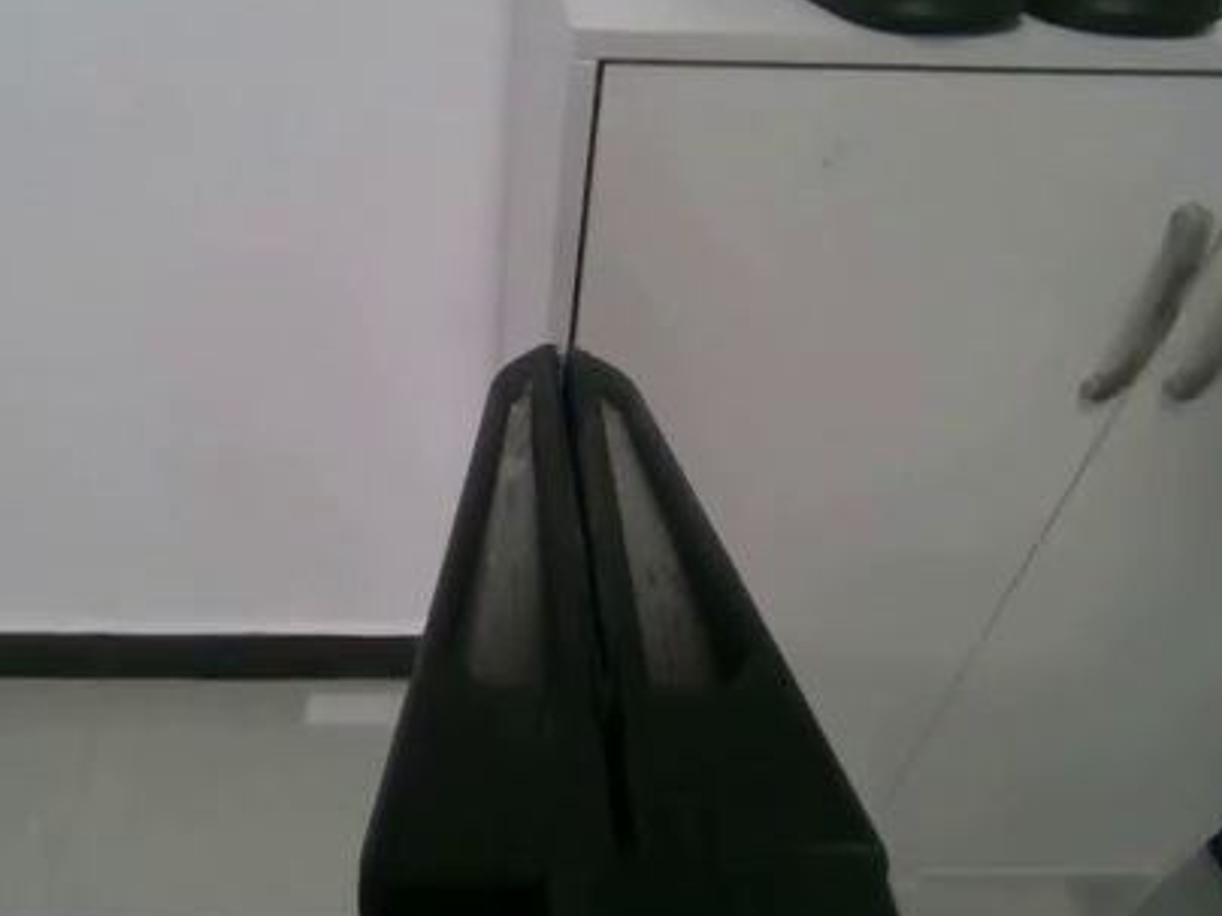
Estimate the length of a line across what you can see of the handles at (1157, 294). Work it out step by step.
Physical size: about 8.6 cm
Edges: (1102, 401), (1202, 211)
Size in the image = sqrt((1202 - 1102)^2 + (401 - 211)^2) = 215 px
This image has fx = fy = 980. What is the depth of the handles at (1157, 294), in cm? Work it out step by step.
Distance from the camera = focal length * physical size / size in the image = 980 * 8.6 / 215 = 39.2 cm
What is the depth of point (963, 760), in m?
0.615
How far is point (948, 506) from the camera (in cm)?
46.5
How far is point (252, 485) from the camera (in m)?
0.802
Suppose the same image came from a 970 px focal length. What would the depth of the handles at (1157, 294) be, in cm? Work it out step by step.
Distance from the camera = focal length * physical size / size in the image = 970 * 8.6 / 215 = 38.8 cm
